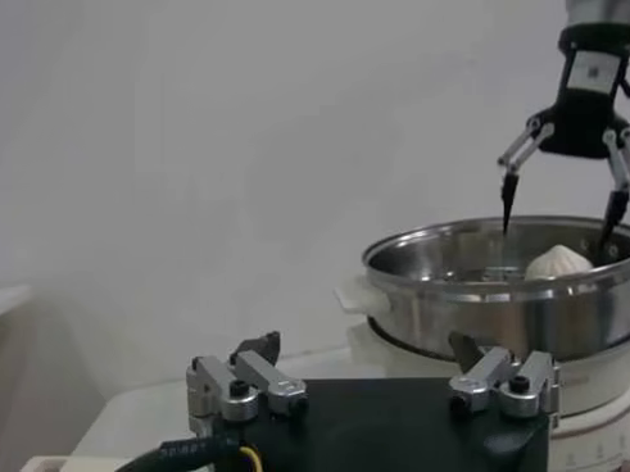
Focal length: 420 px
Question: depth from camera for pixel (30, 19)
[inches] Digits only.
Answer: 24.3

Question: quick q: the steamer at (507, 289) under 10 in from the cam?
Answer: nope

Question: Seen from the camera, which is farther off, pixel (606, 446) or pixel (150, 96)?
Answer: pixel (150, 96)

